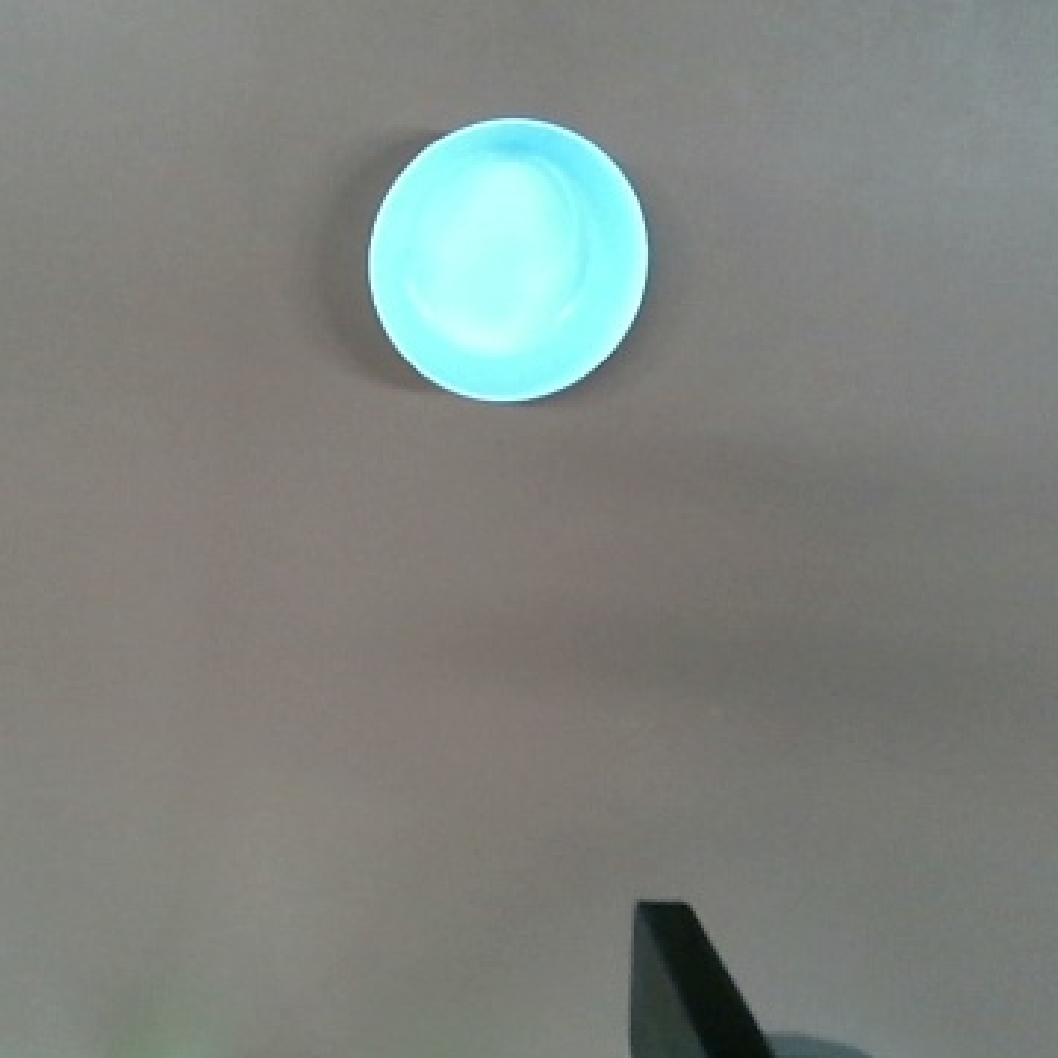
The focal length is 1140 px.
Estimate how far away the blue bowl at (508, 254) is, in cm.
49.3
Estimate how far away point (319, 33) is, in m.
0.498
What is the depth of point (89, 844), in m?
0.612
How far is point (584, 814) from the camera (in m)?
0.608
